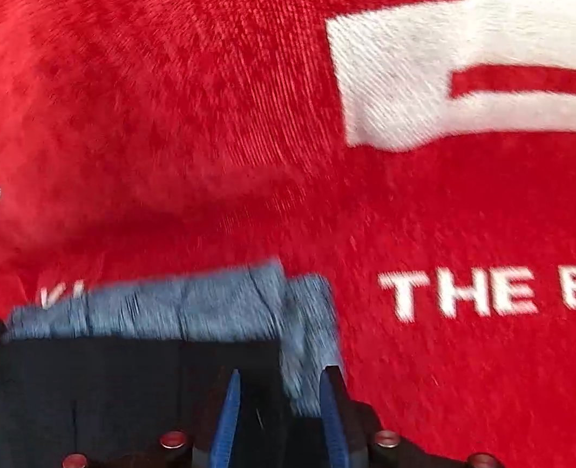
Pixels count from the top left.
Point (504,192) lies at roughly 172 mm from the camera.
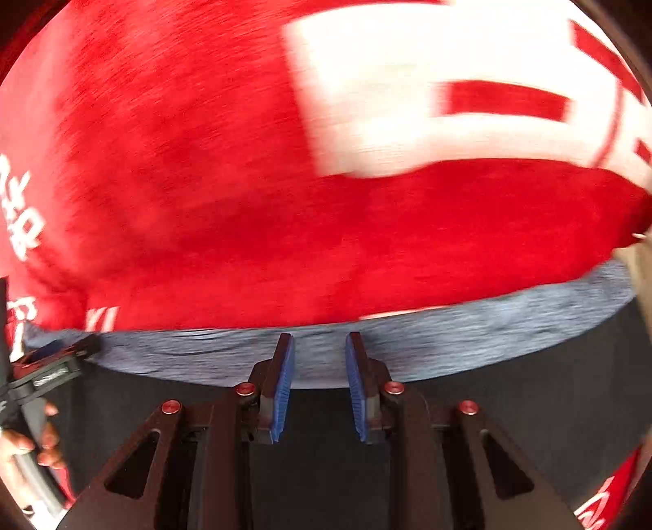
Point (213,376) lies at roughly 137 mm from the camera.
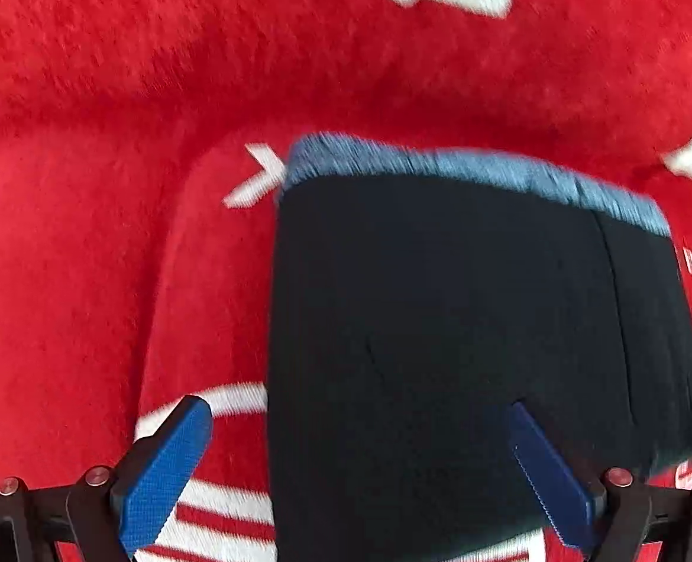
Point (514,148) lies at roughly 243 mm from the camera.
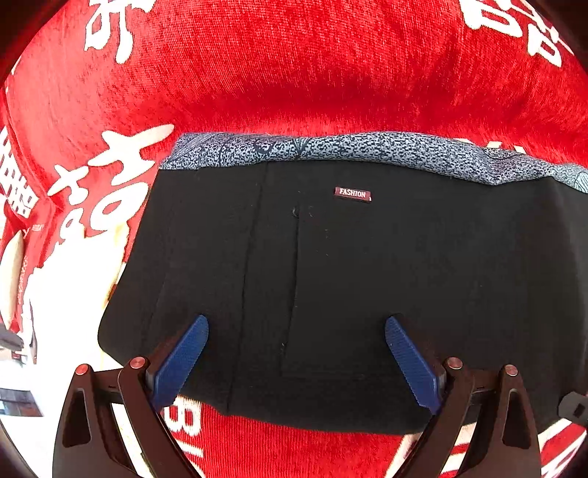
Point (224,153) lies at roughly 145 mm from the camera.
